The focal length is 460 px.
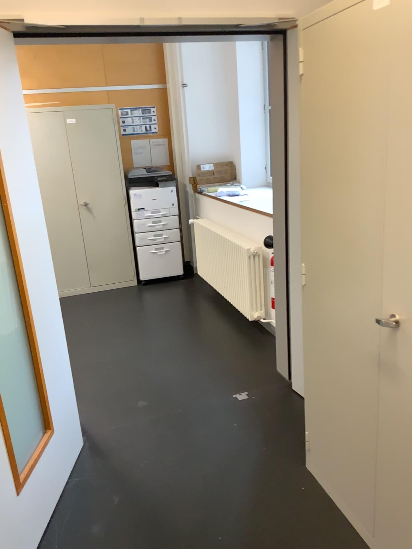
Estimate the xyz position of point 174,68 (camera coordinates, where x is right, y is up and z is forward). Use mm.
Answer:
(-330, 2108, 4805)

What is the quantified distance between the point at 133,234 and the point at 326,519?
3534 millimetres

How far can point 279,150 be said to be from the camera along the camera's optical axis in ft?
8.22

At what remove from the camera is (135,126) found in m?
4.75

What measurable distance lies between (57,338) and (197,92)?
3536 millimetres

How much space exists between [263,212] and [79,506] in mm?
2547

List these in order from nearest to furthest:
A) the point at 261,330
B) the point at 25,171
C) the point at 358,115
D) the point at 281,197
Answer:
the point at 358,115, the point at 25,171, the point at 281,197, the point at 261,330

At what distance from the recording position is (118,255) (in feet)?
16.2

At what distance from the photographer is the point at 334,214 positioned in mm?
1578

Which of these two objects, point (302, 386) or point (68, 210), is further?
point (68, 210)

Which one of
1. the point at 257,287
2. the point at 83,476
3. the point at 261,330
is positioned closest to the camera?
the point at 83,476

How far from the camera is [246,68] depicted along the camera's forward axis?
4695mm

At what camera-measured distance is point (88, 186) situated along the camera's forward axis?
466cm

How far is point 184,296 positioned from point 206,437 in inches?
89.1

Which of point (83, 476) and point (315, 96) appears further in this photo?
point (83, 476)

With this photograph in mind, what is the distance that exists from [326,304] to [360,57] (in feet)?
2.81

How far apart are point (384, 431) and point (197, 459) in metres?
1.06

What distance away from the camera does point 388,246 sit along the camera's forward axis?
1.32 meters

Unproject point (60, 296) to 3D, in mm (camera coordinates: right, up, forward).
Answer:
(-1507, -286, 4738)

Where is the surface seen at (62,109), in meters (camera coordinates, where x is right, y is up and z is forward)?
(-1.40, 1.56, 4.48)

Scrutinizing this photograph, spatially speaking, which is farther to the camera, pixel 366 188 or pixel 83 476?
pixel 83 476

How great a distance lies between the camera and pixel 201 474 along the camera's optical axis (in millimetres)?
2135

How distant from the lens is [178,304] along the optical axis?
434 centimetres
